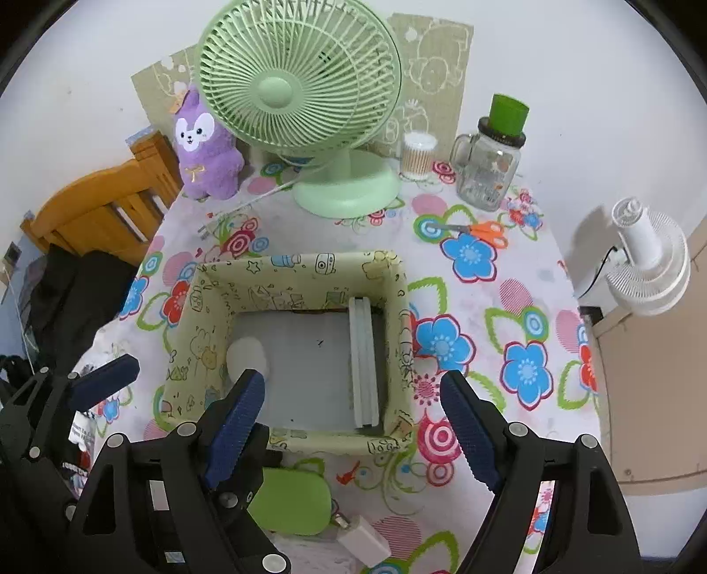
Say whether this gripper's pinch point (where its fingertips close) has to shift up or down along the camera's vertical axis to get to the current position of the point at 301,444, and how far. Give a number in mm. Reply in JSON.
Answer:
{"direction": "down", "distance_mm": 59}

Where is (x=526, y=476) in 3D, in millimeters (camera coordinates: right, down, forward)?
(46, 46, 49)

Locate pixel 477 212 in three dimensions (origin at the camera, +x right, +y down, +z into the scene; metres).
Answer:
(0.205, -0.146, 0.393)

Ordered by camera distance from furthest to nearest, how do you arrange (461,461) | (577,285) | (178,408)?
(577,285)
(461,461)
(178,408)

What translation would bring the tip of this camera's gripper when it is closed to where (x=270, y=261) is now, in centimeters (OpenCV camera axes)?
(-7.4, -7.3, 10.6)

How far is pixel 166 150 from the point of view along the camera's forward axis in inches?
15.74

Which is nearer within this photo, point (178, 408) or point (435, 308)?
point (178, 408)

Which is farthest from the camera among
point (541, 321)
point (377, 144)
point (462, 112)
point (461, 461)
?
point (377, 144)

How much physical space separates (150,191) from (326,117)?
0.578 meters

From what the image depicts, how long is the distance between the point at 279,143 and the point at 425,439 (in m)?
0.352

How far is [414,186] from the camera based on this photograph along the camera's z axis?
1.394ft

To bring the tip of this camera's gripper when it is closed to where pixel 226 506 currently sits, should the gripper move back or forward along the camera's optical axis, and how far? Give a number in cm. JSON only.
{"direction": "back", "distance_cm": 6.3}

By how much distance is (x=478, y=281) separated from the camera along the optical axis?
33.1cm

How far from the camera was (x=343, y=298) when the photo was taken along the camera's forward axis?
0.276 meters

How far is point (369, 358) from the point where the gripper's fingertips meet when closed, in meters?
0.110

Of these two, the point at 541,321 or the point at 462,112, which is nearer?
the point at 541,321

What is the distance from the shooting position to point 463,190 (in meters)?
0.386

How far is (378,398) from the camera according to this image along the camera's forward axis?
23.7cm

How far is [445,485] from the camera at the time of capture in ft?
0.725

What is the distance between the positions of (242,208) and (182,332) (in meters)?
0.286

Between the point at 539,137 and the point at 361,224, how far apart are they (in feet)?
1.395

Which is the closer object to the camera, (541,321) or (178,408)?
(178,408)

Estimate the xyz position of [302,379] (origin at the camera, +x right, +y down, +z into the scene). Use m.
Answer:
(-0.051, 0.082, 0.277)

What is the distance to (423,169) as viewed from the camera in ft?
1.353

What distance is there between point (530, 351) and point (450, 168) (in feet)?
1.181

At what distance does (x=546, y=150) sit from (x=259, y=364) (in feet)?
2.124

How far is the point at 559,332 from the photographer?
0.289m
